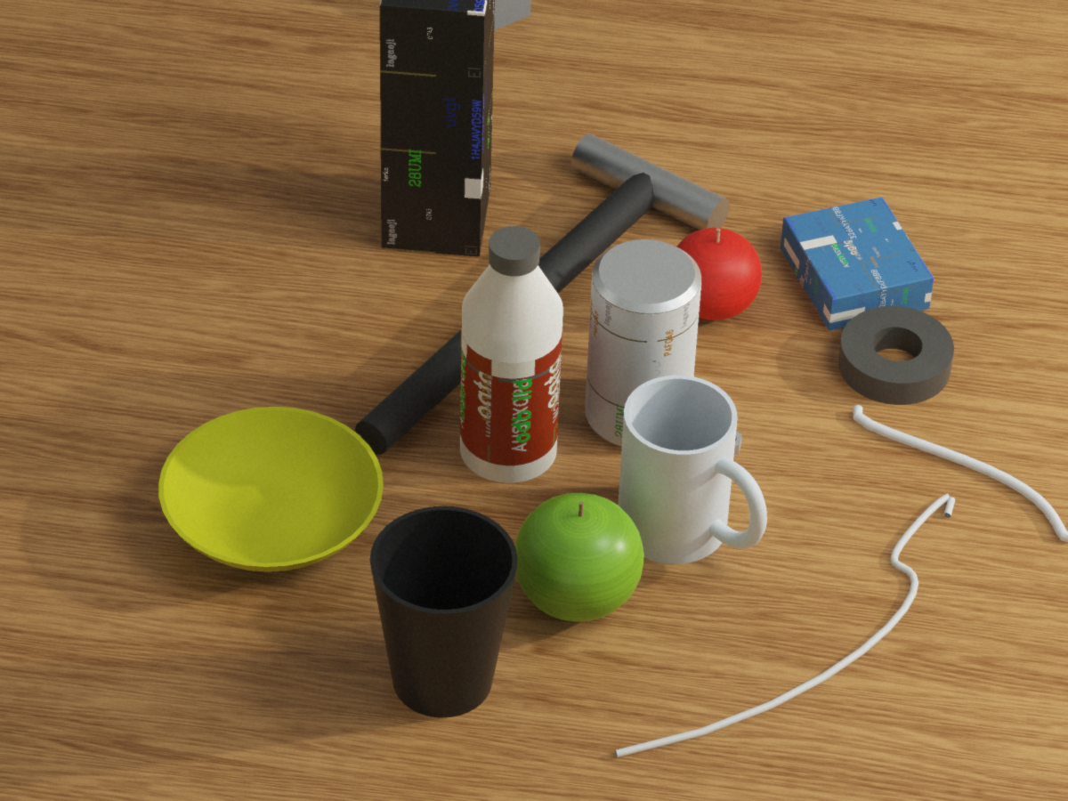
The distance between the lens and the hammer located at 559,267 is 2.2 meters.
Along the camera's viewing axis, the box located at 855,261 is 2.2 meters out.
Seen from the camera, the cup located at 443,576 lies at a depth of 1.9 meters.
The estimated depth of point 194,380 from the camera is 2.1 meters.
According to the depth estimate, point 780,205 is 2.3 meters from the camera.
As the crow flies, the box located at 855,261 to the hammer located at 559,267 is 0.2 meters.
